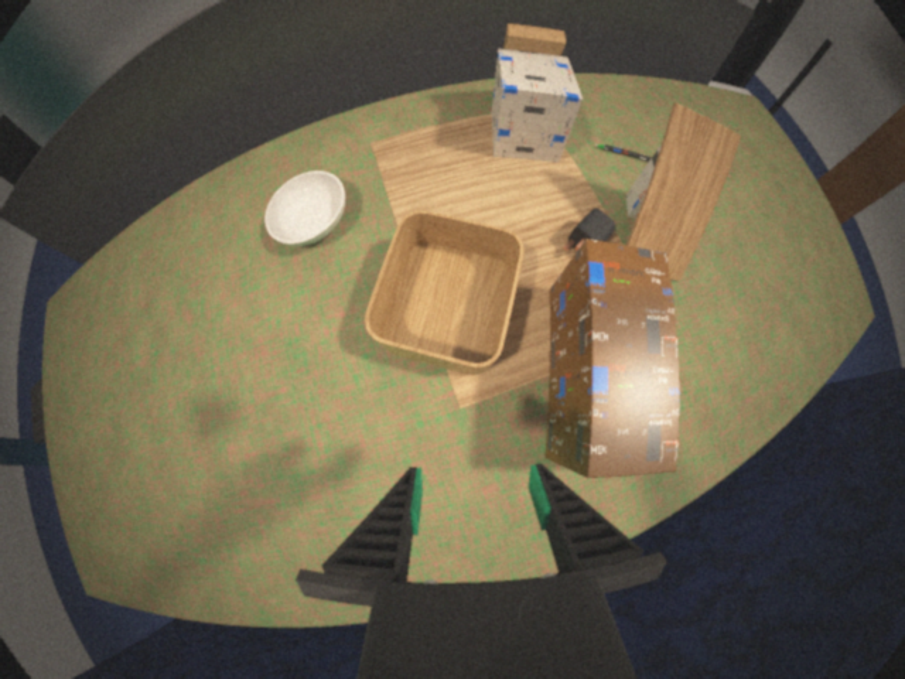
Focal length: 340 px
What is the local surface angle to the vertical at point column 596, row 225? 89°
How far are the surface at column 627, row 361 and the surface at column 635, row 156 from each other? 374 millimeters
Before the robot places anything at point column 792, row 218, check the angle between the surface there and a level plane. 0°
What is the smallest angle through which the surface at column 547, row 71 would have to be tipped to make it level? 0°
